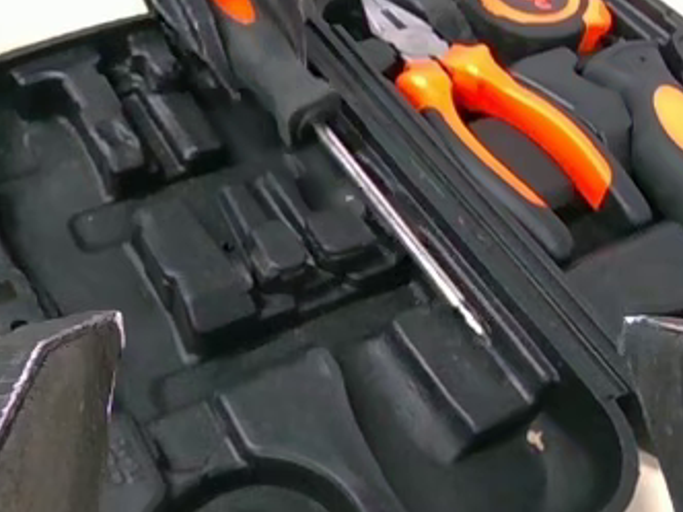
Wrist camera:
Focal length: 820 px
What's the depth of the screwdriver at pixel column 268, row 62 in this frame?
28.2 centimeters
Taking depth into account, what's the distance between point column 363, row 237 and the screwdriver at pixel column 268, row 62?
7.0 centimeters
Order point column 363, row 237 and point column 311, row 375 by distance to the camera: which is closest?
Point column 311, row 375
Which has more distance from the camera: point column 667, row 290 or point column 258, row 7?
Point column 258, row 7
